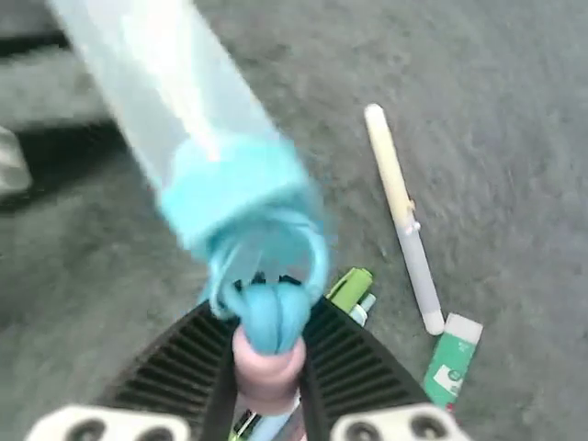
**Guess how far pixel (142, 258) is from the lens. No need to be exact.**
From the viewpoint of this photo, pixel (142, 258) is 228mm away.

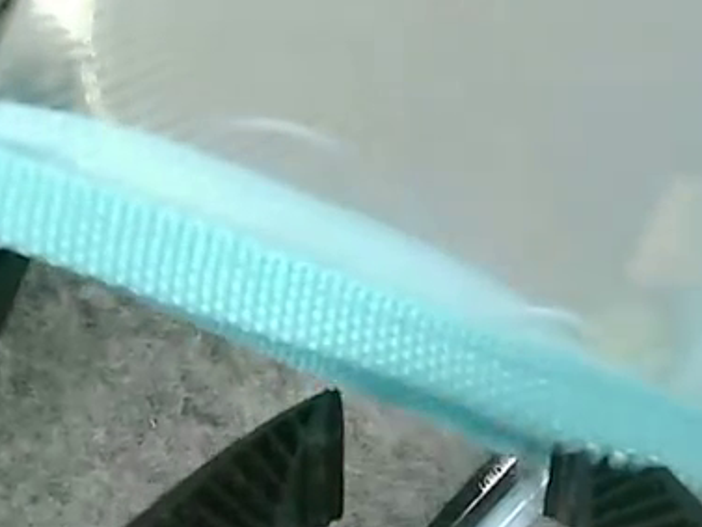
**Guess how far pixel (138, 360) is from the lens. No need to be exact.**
From the viewpoint of this photo, pixel (138, 360) is 225mm away.

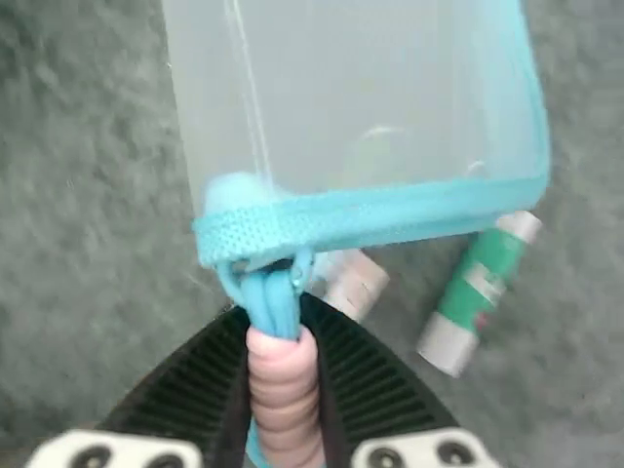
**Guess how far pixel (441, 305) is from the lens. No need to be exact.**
From the viewpoint of this photo, pixel (441, 305) is 211mm away.

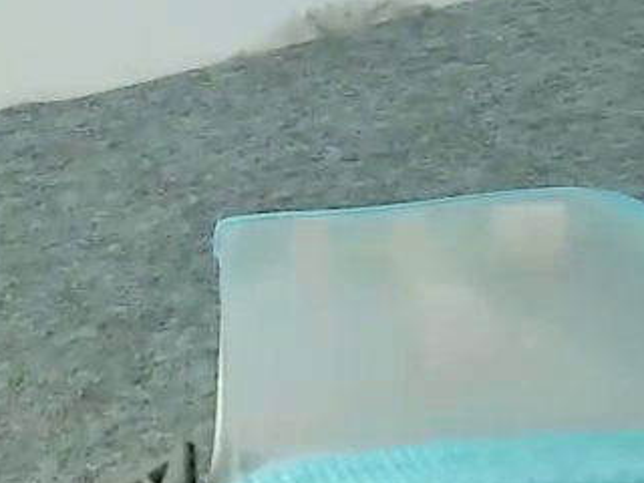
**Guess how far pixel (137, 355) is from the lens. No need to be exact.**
From the viewpoint of this photo, pixel (137, 355) is 256mm away.

